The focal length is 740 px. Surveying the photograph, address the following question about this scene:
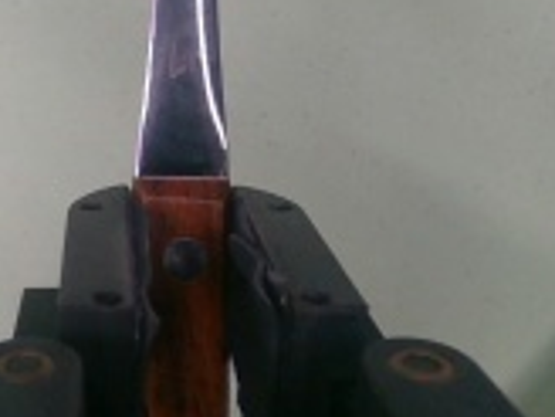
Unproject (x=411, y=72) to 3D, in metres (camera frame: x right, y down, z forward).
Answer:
(0.028, -0.030, 0.172)

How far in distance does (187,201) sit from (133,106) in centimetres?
8.1

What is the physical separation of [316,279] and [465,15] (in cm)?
10.9

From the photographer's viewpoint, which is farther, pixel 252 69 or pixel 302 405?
pixel 252 69

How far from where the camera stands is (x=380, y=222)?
17.2cm

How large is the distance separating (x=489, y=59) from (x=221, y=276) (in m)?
0.101

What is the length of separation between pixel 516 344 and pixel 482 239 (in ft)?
0.078

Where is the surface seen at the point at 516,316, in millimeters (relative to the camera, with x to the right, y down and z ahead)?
(50, 23, 174)

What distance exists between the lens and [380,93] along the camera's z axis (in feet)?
0.563

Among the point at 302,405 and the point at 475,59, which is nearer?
the point at 302,405

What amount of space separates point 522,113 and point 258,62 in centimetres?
5.7

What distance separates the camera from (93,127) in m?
0.169

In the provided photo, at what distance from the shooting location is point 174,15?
98mm

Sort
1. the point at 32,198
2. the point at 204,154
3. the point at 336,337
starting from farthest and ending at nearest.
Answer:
the point at 32,198 → the point at 204,154 → the point at 336,337

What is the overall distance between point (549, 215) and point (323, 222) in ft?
0.155

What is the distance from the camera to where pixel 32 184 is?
169mm

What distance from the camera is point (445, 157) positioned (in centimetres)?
17.3

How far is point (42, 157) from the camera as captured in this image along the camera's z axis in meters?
0.169

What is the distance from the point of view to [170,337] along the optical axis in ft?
0.308

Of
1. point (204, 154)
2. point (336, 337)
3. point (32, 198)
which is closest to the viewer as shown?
point (336, 337)

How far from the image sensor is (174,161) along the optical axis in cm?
10.0

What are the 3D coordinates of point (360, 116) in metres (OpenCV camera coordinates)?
(0.017, -0.020, 0.172)

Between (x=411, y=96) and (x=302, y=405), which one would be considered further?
(x=411, y=96)
